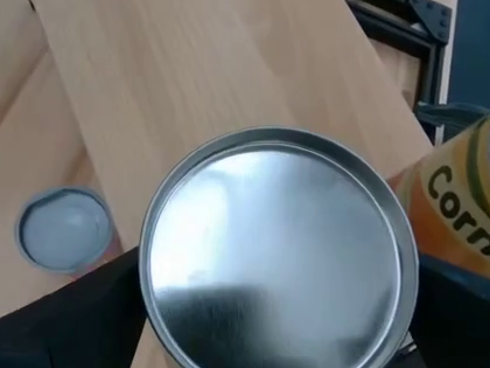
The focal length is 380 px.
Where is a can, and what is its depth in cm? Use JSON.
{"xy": [279, 252], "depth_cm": 9.6}
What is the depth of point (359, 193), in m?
0.099
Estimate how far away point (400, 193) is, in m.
0.171
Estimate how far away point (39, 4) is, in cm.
22.1
